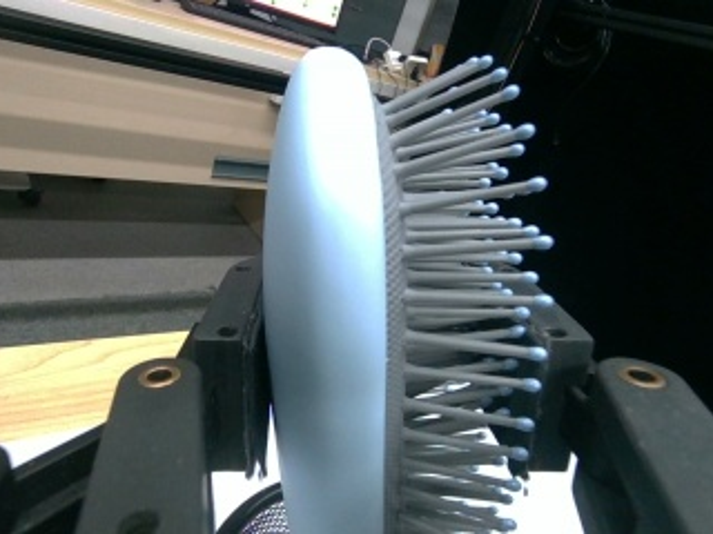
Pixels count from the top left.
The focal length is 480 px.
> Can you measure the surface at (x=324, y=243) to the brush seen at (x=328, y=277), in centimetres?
0.5 cm
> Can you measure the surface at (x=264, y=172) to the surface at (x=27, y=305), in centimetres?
72.5 cm
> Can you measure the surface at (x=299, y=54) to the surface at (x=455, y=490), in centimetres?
136.8 cm
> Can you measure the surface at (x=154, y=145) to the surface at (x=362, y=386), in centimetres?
129.7 cm
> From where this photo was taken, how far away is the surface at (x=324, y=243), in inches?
2.8 in
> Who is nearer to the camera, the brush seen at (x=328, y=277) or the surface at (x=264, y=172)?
the brush seen at (x=328, y=277)
